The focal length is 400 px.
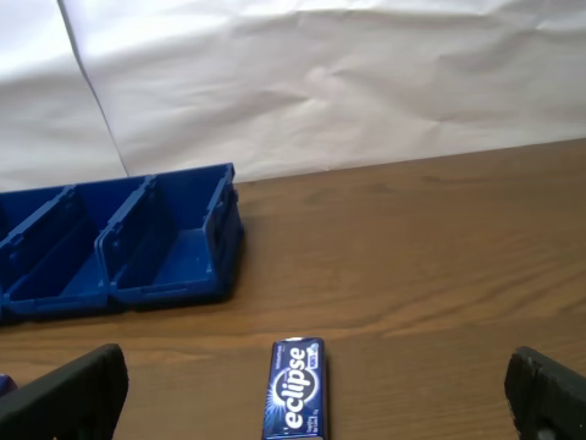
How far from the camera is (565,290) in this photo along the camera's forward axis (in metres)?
0.33

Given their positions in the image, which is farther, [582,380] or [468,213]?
[468,213]

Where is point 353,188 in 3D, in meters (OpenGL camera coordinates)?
(0.085, 0.044, -0.558)

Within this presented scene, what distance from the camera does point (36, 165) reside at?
2.063 ft

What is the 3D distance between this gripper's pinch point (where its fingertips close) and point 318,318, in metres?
0.26

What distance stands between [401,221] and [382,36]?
0.829 feet

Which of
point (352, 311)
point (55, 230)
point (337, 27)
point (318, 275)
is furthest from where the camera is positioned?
point (337, 27)

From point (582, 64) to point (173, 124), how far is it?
58.7 centimetres

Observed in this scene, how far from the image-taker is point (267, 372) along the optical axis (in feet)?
1.01

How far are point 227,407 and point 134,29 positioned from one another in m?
0.47

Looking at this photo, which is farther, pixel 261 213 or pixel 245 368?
pixel 261 213

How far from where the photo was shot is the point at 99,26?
527 mm

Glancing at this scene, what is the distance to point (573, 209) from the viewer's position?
0.43m

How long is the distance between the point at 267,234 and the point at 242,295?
110 mm

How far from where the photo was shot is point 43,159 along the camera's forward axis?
623 millimetres

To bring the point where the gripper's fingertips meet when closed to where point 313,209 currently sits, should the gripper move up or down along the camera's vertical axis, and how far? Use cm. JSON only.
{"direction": "up", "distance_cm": 4.5}

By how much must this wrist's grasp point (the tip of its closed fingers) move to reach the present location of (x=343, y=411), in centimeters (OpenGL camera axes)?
(2.8, -9.9, -17.0)

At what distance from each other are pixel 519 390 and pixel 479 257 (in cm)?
32.5

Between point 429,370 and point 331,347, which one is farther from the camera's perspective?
point 331,347

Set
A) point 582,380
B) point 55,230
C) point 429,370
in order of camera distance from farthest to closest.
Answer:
1. point 55,230
2. point 429,370
3. point 582,380

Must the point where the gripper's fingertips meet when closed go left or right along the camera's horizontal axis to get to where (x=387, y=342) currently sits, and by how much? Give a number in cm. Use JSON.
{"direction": "right", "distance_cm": 6.9}

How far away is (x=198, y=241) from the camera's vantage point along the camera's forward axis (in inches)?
19.27

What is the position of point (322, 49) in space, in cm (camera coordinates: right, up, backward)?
(4.1, 22.7, -53.3)

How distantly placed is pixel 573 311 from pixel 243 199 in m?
0.42

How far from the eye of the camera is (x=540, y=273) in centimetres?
35.1

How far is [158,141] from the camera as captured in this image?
1.981 feet

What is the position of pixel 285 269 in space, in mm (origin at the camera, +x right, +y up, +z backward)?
(-8, -52, -420)
